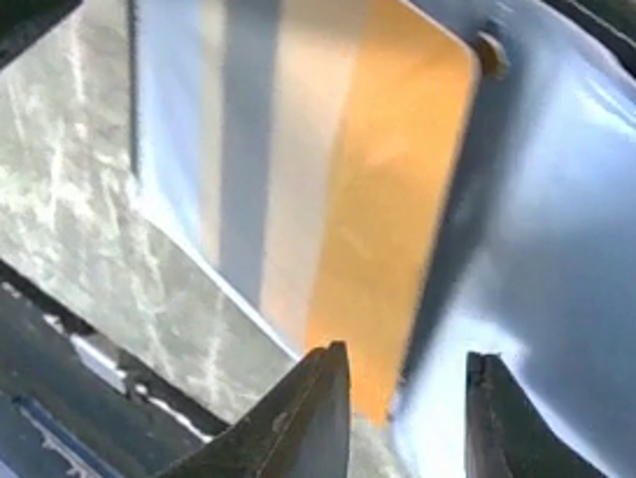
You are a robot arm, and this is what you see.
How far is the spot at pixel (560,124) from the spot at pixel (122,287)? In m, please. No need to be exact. 0.18m.
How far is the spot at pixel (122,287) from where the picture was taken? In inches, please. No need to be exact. 11in.
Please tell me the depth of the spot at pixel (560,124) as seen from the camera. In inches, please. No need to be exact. 5in.
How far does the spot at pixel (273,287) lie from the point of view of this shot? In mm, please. 189mm.
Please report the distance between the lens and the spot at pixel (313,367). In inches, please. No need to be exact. 5in.
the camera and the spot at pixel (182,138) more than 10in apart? No.
